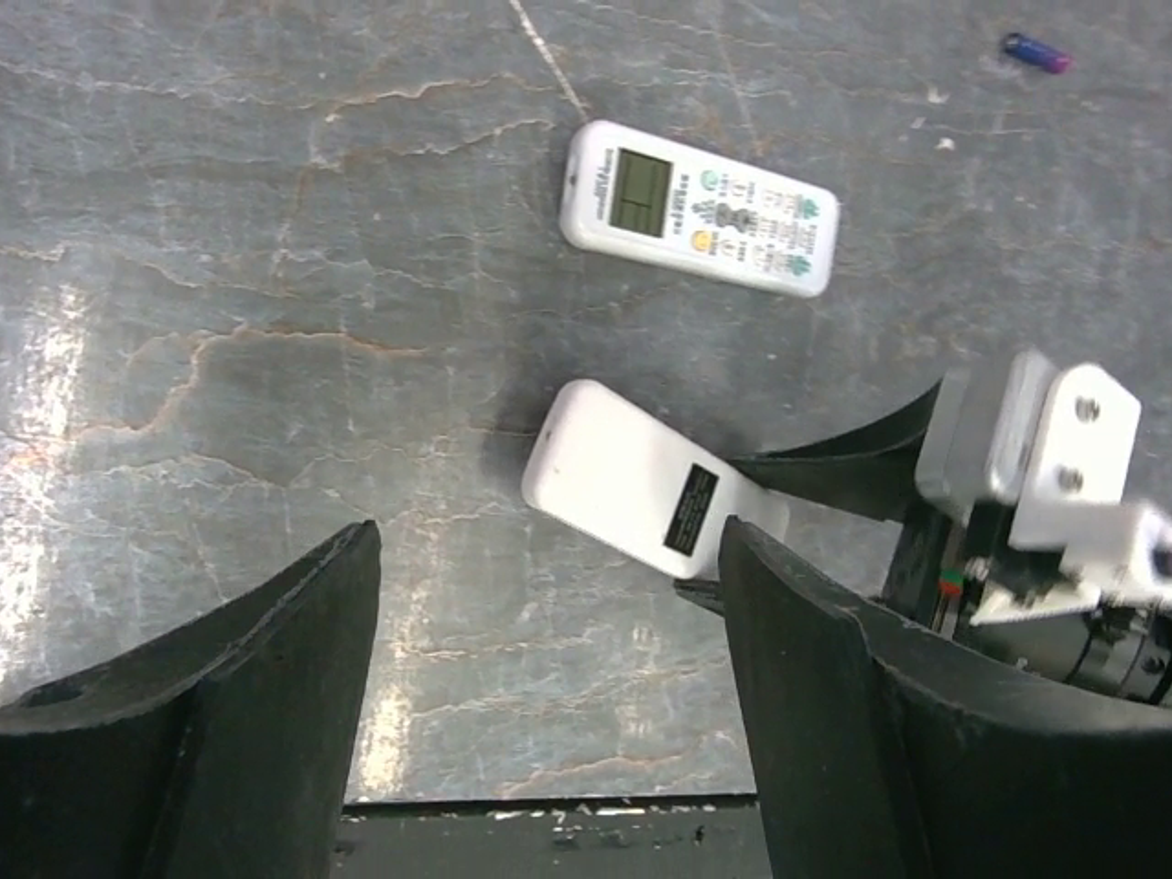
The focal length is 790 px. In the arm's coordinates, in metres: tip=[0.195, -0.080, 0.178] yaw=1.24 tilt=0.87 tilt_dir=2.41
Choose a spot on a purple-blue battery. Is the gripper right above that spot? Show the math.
Purple-blue battery: at (1020, 46)
Where the gripper would land: (367, 453)
Offset right in the image ≈ 0.344 m
Offset up in the image ≈ 0.205 m
Image right, in the arm's axes = (cos(yaw), sin(yaw)) = (cos(1.24), sin(1.24)) = (0.325, 0.946)
Image up, in the arm's axes = (-sin(yaw), cos(yaw)) = (-0.946, 0.325)
Move = offset right · image right + offset up · image up = 0.344 · (0.325, 0.946) + 0.205 · (-0.946, 0.325) = (-0.082, 0.392) m
New position = tip + move = (0.195, -0.080) + (-0.082, 0.392) = (0.113, 0.312) m
Length of the move = √((-0.082)² + 0.392²) = 0.400 m
Lined up (within 0.02 m)? 0.400 ≥ 0.02, so no
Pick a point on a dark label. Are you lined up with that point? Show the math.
Dark label: at (696, 493)
Where the gripper would land: (367, 453)
Offset right in the image ≈ 0.130 m
Offset up in the image ≈ -0.020 m
Image right, in the arm's axes = (cos(yaw), sin(yaw)) = (cos(1.24), sin(1.24)) = (0.325, 0.946)
Image up, in the arm's axes = (-sin(yaw), cos(yaw)) = (-0.946, 0.325)
Move = offset right · image right + offset up · image up = 0.130 · (0.325, 0.946) + (-0.020) · (-0.946, 0.325) = (0.061, 0.116) m
New position = tip + move = (0.195, -0.080) + (0.061, 0.116) = (0.256, 0.036) m
Length of the move = √(0.061² + 0.116²) = 0.131 m
Lined up (within 0.02 m)? 0.131 ≥ 0.02, so no
